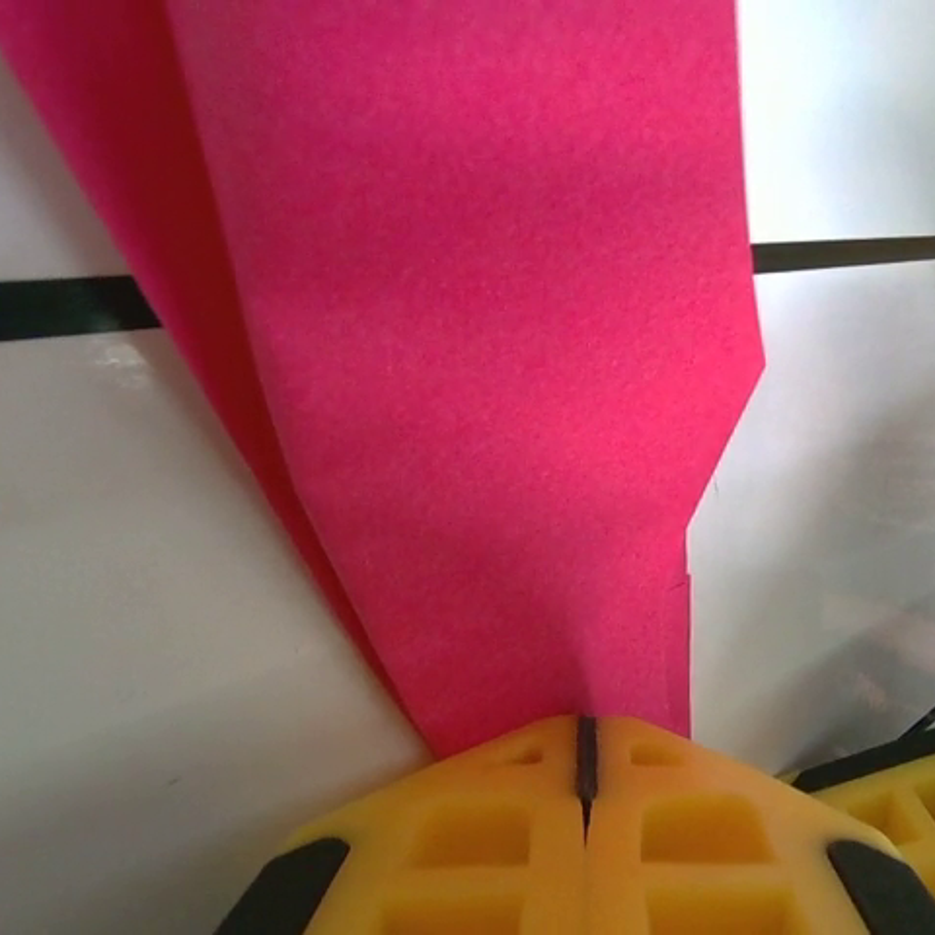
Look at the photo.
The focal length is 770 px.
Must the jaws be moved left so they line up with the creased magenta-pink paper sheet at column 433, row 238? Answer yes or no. Yes.
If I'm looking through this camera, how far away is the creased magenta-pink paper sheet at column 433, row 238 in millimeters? Approx. 67 mm.
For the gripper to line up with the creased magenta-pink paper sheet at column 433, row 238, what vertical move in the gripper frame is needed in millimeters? 61 mm up.
